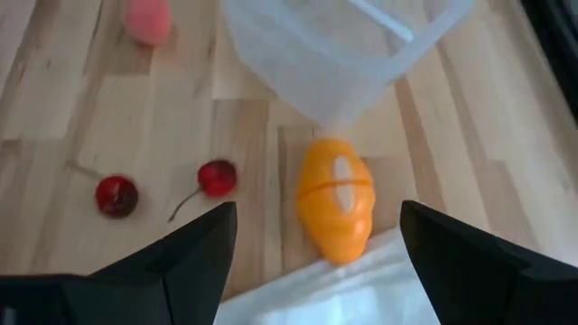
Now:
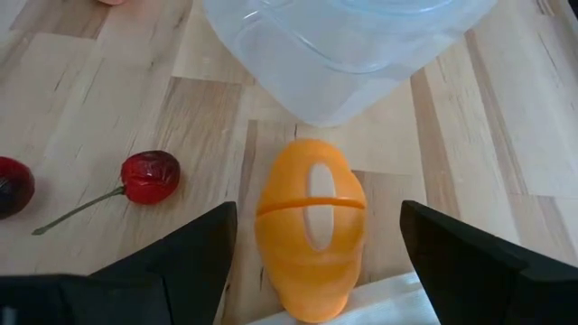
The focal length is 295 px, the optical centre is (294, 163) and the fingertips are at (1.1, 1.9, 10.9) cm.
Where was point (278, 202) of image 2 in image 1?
[314, 185]
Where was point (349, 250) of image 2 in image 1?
[365, 213]
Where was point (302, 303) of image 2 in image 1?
[336, 250]
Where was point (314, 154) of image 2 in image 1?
[334, 151]
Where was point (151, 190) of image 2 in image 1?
[221, 187]
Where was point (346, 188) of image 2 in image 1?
[358, 171]
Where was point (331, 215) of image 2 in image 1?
[351, 191]
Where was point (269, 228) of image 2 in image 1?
[311, 204]
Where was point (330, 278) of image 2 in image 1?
[353, 233]
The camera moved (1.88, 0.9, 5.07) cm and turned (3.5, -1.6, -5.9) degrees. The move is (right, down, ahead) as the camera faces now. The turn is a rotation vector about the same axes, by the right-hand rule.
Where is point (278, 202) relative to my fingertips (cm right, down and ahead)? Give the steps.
Match in image 1: (314, 185)
Lens distortion: small
With the camera's turn undone = (314, 185) rotated by (-3.5, 1.6, 5.9) degrees = (319, 206)
Disparity in x = 319 − 278 = 41 px
Pixels from centre = 319 − 294 = 25 px
Depth = (focal length × move right − pixels from centre × move ahead) ÷ disparity = (295 × 1.88 − 25 × 5.07) ÷ 41 = (554.6 − 126.75) ÷ 41 = 427.85 ÷ 41 = 10.4 cm
Right of the camera = (x − centre x) × depth ÷ focal length = (278 − 294) × 10.4 ÷ 295 = -0.6 cm
Down from the camera = (y − centre y) × depth ÷ focal length = (202 − 163) × 10.4 ÷ 295 = 1.4 cm
Offset = (right, down, depth) − fingertips = (-0.6, 1.4, 10.4) − (1.1, 1.9, 10.9) = (-1.7, -0.5, -0.5) cm
Between the fingers? yes
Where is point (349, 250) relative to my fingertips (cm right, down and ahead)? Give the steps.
Match in image 1: (365, 213)
Lens distortion: small
With the camera's turn undone = (365, 213) rotated by (-3.5, 1.6, 5.9) degrees = (368, 240)
Disparity in x = 368 − 349 = 19 px
Pixels from centre = 368 − 294 = 74 px
Depth = (focal length × move right − pixels from centre × move ahead) ÷ disparity = (295 × 1.88 − 74 × 5.07) ÷ 19 = (554.6 − 375.18) ÷ 19 = 179.42 ÷ 19 = 9.4 cm
Right of the camera = (x − centre x) × depth ÷ focal length = (349 − 294) × 9.4 ÷ 295 = 1.8 cm
Down from the camera = (y − centre y) × depth ÷ focal length = (250 − 163) × 9.4 ÷ 295 = 2.8 cm
Offset = (right, down, depth) − fingertips = (1.8, 2.8, 9.4) − (1.1, 1.9, 10.9) = (0.7, 0.9, -1.5) cm
Between the fingers? yes
